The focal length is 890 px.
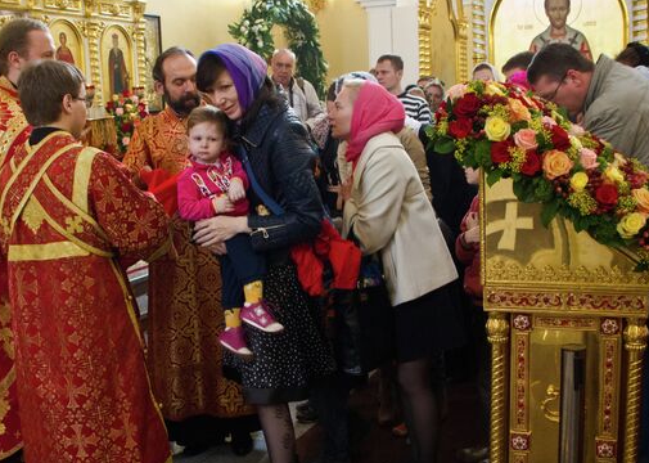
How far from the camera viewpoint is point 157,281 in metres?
4.22

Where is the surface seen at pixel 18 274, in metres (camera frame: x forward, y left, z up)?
(3.25, 1.14, -0.16)

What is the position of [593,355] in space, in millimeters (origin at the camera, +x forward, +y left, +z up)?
(2964, -887, -410)

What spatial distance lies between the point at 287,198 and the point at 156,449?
1087 mm

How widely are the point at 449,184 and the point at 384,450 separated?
5.21ft

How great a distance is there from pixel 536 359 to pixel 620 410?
12.2 inches

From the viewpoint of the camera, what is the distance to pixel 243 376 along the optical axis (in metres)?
3.28

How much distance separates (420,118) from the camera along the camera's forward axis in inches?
240

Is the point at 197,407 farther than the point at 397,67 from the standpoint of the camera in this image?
No

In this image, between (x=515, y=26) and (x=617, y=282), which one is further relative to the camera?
(x=515, y=26)

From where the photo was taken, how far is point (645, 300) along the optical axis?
9.42 ft

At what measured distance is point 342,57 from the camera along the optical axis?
567 inches

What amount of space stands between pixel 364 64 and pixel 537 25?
12.9ft

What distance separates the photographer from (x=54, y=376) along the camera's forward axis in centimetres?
320

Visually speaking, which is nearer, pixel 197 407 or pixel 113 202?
pixel 113 202

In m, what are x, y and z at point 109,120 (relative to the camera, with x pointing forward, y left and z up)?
(8.50, 2.07, 1.07)

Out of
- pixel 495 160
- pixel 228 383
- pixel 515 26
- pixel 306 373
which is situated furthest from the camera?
pixel 515 26

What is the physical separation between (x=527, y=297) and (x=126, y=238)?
1427mm

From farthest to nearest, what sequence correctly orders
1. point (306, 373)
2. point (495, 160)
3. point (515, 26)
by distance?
1. point (515, 26)
2. point (306, 373)
3. point (495, 160)

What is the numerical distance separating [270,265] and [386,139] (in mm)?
741

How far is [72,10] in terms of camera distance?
29.6ft

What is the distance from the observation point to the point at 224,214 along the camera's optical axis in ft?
10.7

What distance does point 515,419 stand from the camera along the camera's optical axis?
3.08m
